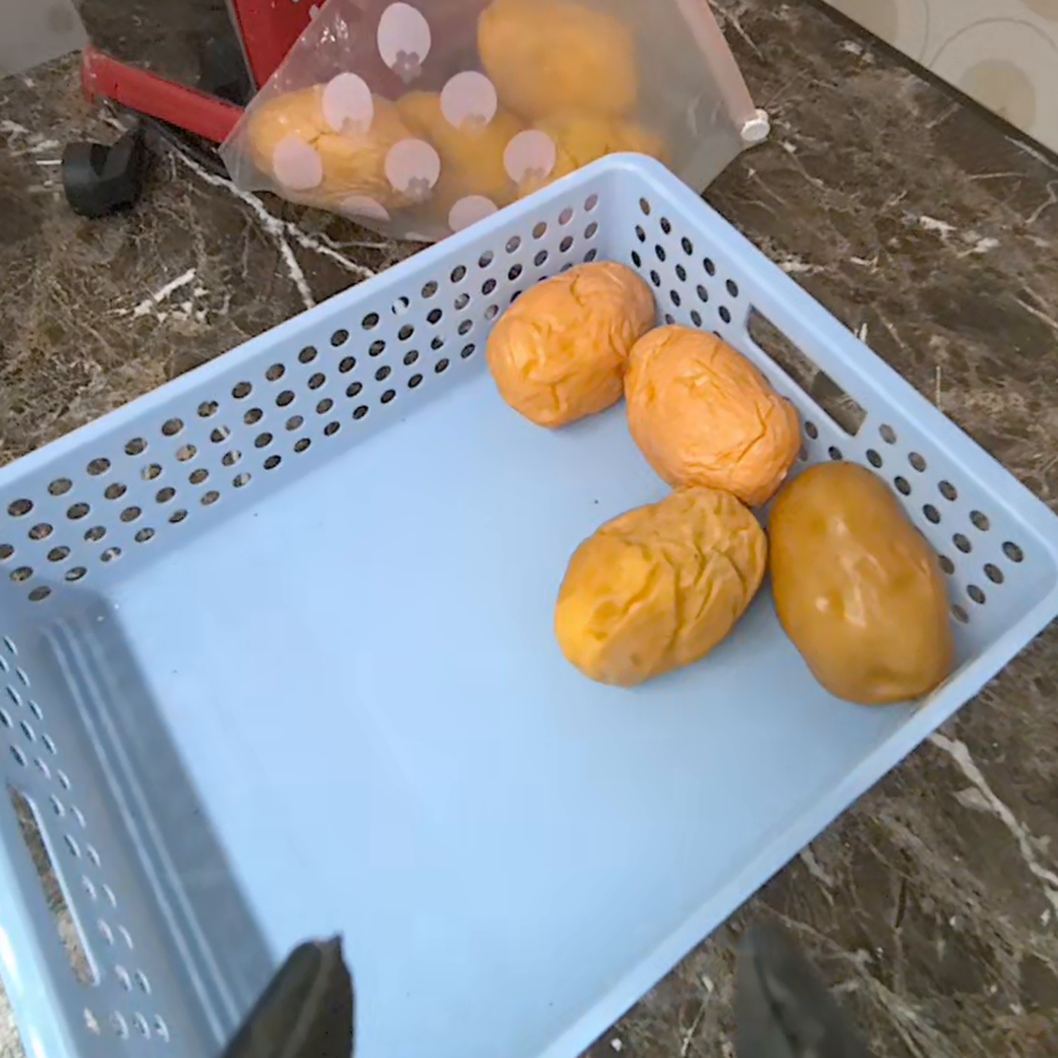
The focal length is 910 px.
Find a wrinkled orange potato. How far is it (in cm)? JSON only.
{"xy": [557, 50], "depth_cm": 39.6}
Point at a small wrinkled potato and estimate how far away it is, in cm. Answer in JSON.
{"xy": [665, 578], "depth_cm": 33.3}
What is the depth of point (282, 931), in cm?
32.0
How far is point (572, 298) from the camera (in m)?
0.401
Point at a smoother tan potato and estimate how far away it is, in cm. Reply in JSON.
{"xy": [853, 566], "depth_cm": 33.4}
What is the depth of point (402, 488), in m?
0.413
